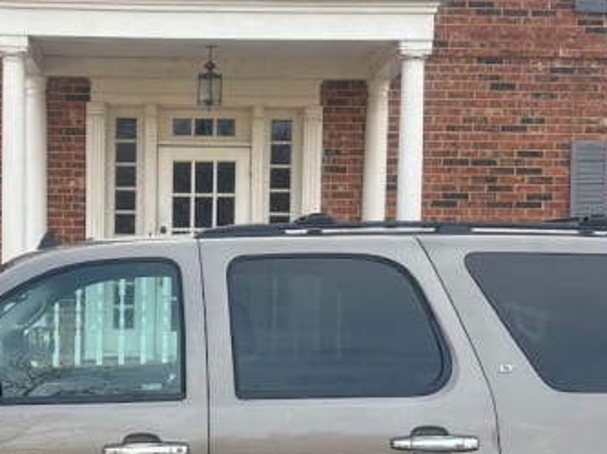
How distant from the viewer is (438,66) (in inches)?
392

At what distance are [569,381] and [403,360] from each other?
1.86ft

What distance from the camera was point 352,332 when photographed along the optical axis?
12.3 ft

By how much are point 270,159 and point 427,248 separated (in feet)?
20.8

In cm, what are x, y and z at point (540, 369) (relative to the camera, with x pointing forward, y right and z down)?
(374, 81, 49)

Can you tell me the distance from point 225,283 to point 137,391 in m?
0.49

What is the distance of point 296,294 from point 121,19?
4.95m

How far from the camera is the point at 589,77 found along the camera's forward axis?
10.2 meters

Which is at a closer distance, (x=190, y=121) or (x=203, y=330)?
(x=203, y=330)

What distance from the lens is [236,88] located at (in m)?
9.83

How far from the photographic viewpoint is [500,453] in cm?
360

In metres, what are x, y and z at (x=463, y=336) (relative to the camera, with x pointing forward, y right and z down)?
(3.75, 0.55, 0.38)

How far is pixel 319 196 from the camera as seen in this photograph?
1001 centimetres

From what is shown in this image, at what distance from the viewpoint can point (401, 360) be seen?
3719 mm

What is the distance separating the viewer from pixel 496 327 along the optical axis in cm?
378

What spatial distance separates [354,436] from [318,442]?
12cm

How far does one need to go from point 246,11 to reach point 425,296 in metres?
4.88

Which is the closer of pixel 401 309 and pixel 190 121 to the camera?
pixel 401 309

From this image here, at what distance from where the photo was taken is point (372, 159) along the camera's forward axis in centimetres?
980

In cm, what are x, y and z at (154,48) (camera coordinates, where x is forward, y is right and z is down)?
(880, -124, -147)
